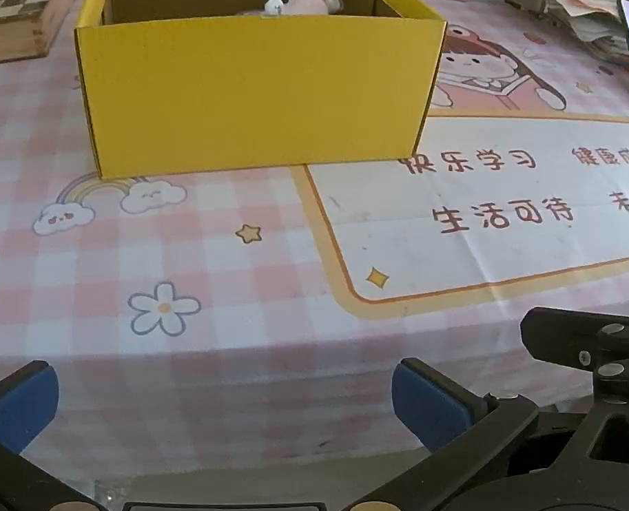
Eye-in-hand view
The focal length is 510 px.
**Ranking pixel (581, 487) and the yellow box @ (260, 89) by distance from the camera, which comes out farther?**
My answer is the yellow box @ (260, 89).

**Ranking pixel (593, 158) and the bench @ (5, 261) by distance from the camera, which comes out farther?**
My answer is pixel (593, 158).

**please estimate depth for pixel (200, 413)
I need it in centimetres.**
Around 29.9 centimetres.

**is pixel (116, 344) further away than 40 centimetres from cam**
no

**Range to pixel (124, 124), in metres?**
Close to 0.314 metres.

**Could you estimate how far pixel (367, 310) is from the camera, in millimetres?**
That's 300 millimetres.

